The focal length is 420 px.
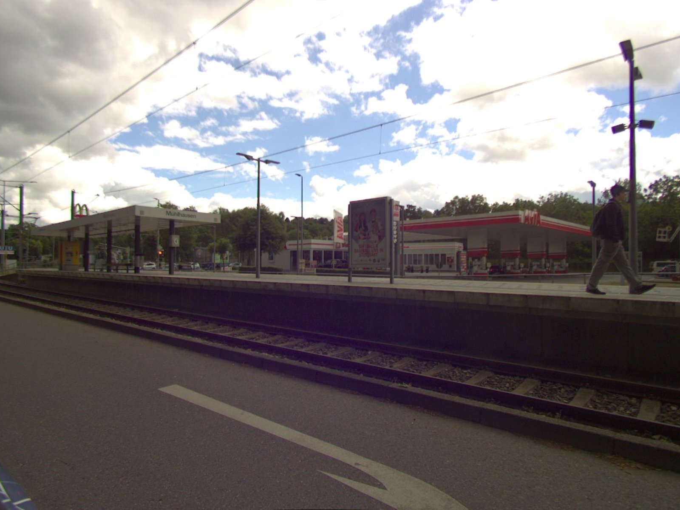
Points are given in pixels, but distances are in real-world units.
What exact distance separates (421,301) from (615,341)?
9.88ft

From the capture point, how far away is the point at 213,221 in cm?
1955

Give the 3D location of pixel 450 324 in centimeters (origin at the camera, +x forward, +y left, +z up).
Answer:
(828, -213, -130)

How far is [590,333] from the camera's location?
22.1ft

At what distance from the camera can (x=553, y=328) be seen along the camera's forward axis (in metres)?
7.15

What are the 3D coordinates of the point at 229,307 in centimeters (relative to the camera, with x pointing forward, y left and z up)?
(1292, 341, -156)

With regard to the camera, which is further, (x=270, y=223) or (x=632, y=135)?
(x=270, y=223)

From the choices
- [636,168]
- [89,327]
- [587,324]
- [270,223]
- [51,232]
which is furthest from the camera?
[270,223]

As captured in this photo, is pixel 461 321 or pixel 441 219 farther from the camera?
pixel 441 219

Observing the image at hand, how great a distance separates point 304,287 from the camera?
9.87 metres

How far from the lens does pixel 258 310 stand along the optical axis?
39.7ft

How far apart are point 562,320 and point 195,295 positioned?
11119 millimetres

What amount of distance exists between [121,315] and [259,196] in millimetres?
5874

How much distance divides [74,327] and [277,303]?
4.81 meters

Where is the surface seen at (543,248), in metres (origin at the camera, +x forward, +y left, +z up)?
(55.14, -25.86, 0.75)

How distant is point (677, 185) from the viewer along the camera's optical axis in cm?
7464

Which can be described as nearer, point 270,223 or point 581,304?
point 581,304

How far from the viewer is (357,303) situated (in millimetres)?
9722

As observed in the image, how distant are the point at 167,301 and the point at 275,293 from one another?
6796 millimetres

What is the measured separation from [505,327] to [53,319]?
419 inches

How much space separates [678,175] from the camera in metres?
75.9

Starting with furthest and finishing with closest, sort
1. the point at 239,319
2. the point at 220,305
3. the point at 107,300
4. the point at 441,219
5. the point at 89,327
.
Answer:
the point at 441,219 > the point at 107,300 > the point at 220,305 > the point at 239,319 > the point at 89,327

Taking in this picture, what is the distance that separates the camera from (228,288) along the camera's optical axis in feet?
39.2
